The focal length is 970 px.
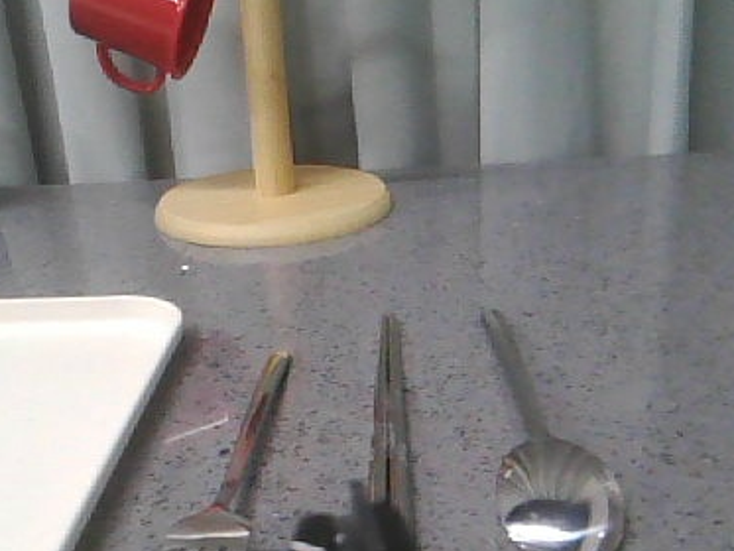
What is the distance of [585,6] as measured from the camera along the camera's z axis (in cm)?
67.6

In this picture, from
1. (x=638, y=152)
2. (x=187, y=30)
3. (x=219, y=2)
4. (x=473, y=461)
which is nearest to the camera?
(x=473, y=461)

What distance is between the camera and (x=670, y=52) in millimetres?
678

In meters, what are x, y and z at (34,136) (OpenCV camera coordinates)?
(-0.248, -0.103, 0.722)

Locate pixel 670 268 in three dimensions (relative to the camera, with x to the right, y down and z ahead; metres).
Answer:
(0.150, -0.003, 0.487)

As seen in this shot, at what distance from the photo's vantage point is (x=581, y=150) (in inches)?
27.92

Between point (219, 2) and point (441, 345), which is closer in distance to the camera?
point (441, 345)

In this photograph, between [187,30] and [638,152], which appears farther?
[638,152]

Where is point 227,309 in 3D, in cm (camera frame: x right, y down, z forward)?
(-6.7, 1.7, 46.4)

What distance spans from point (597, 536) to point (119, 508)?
148 millimetres

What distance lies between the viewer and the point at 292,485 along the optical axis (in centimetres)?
31.4

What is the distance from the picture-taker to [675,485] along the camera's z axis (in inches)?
11.97

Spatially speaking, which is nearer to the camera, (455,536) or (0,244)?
(455,536)

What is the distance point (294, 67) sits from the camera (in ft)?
2.26

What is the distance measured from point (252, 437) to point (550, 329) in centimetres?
15.2

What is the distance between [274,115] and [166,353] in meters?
0.25

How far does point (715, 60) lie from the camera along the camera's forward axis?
697mm

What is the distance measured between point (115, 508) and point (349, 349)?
136 millimetres

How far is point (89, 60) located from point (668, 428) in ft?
1.67

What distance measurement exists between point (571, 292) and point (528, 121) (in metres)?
0.26

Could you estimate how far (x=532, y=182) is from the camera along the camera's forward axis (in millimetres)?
660

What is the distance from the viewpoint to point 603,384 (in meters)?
0.37

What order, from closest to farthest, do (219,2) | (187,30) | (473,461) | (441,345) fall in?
(473,461)
(441,345)
(187,30)
(219,2)
